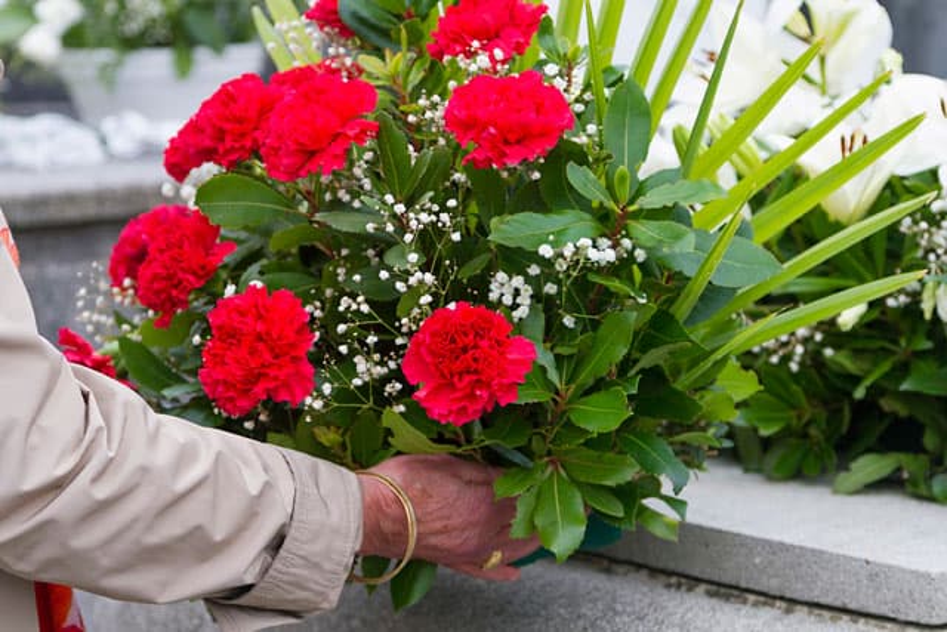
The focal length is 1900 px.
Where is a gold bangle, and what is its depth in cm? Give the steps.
Pixel: (410, 532)
Opposite edges: (386, 580), (397, 484)
Apparent size = sqrt((397 - 386)^2 + (580 - 484)^2) = 97 px
Real size ≈ 5.4 cm
Depth = focal length * real size / apparent size = 1900 * 5.4 / 97 = 105.8 cm
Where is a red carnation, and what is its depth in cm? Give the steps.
Pixel: (466, 363)
Opposite edges: (410, 382), (531, 342)
Apparent size = sqrt((531 - 410)^2 + (382 - 342)^2) = 127 px
Real size ≈ 6.7 cm
Depth = focal length * real size / apparent size = 1900 * 6.7 / 127 = 100.2 cm
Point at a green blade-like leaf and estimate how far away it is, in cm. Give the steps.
Pixel: (820, 255)
Opposite edges: (702, 326), (932, 193)
Apparent size = sqrt((932 - 702)^2 + (326 - 193)^2) = 266 px
Real size ≈ 15.4 cm
Depth = focal length * real size / apparent size = 1900 * 15.4 / 266 = 110.0 cm
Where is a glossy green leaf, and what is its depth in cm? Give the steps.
Pixel: (244, 203)
Opposite edges: (197, 193), (305, 216)
Apparent size = sqrt((305 - 197)^2 + (216 - 193)^2) = 110 px
Real size ≈ 6.4 cm
Depth = focal length * real size / apparent size = 1900 * 6.4 / 110 = 110.5 cm
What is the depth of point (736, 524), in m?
1.23
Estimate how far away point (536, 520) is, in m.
1.04
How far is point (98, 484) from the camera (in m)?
0.95
